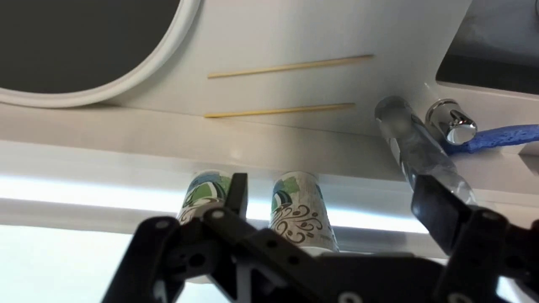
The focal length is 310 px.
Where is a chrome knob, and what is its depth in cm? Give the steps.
Position in the image: (448, 118)
Opposite edges: (433, 104), (469, 140)
Size in the image = √((469 - 433)² + (140 - 104)²) = 51 px
Actual size ≈ 7.0 cm
Depth = focal length × actual size / size in the image = 310 × 7.0 / 51 = 42.5 cm
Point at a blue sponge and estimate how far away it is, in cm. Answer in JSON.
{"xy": [515, 135], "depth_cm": 42.3}
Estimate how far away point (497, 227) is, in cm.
10.8
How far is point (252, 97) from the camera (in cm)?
44.1
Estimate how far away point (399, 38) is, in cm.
39.4
